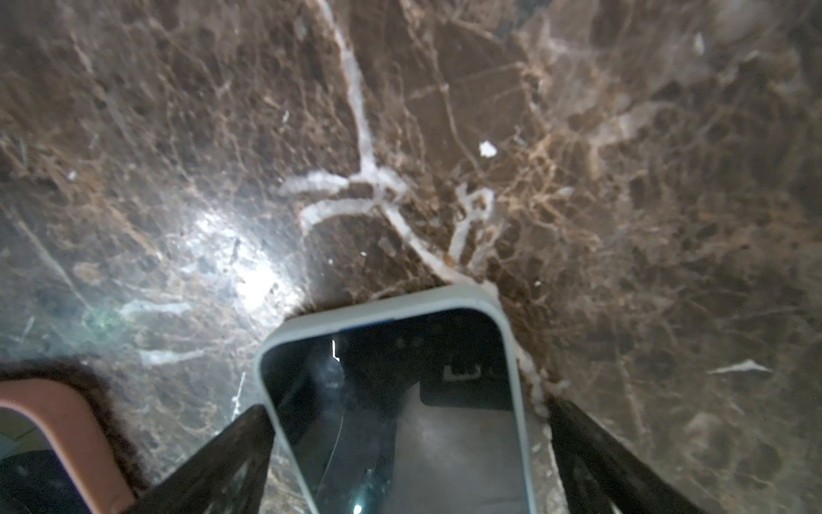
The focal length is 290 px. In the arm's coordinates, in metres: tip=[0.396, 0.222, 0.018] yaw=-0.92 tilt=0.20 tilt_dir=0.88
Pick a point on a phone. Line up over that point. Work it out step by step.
Phone: pixel (391, 401)
Where the gripper would land: (408, 409)
Offset right in the image: about -0.004 m
Offset up in the image: about 0.009 m
Image right, in the arm's axes = (cos(yaw), sin(yaw)) = (cos(-0.92), sin(-0.92)) = (0.606, -0.796)
Image up, in the arm's axes = (-sin(yaw), cos(yaw)) = (0.796, 0.606)
Move = offset right * image right + offset up * image up = -0.004 * (0.606, -0.796) + 0.009 * (0.796, 0.606) = (0.005, 0.009) m
Goal = tip + move = (0.396, 0.222) + (0.005, 0.009) = (0.401, 0.231) m
Distance to move = sqrt(0.005^2 + 0.009^2) = 0.010 m
Lined up before moving (within 0.02 m)? 0.010 < 0.02, so yes
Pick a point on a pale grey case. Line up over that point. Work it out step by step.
Pale grey case: pixel (382, 306)
Where the gripper would land: (408, 409)
Offset right in the image: about -0.006 m
Offset up in the image: about 0.038 m
Image right, in the arm's axes = (cos(yaw), sin(yaw)) = (cos(-0.92), sin(-0.92)) = (0.606, -0.796)
Image up, in the arm's axes = (-sin(yaw), cos(yaw)) = (0.796, 0.606)
Move = offset right * image right + offset up * image up = -0.006 * (0.606, -0.796) + 0.038 * (0.796, 0.606) = (0.027, 0.028) m
Goal = tip + move = (0.396, 0.222) + (0.027, 0.028) = (0.423, 0.250) m
Distance to move = sqrt(0.027^2 + 0.028^2) = 0.039 m
Lined up before moving (within 0.02 m)? 0.039 >= 0.02, so no
